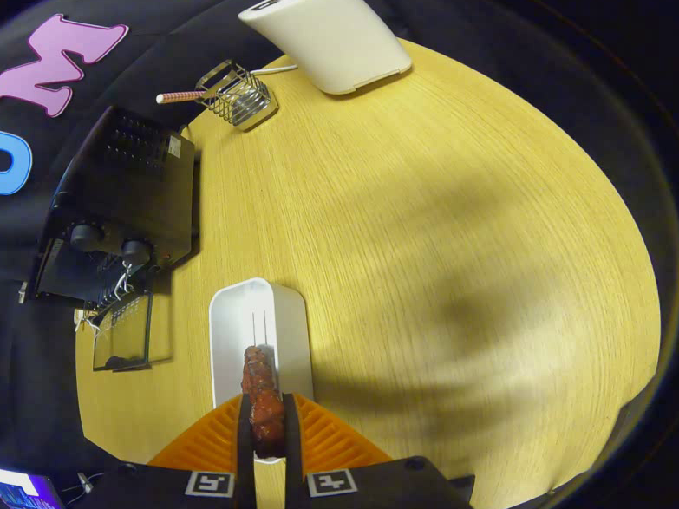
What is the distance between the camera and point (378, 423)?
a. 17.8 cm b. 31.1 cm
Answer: a
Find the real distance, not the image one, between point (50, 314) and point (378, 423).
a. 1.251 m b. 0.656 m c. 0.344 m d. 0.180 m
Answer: a
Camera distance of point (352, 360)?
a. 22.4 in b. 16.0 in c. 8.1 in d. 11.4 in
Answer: c
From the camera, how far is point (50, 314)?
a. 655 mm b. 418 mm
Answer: a
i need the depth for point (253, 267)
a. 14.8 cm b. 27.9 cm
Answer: b
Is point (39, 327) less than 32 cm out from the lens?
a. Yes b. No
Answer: b
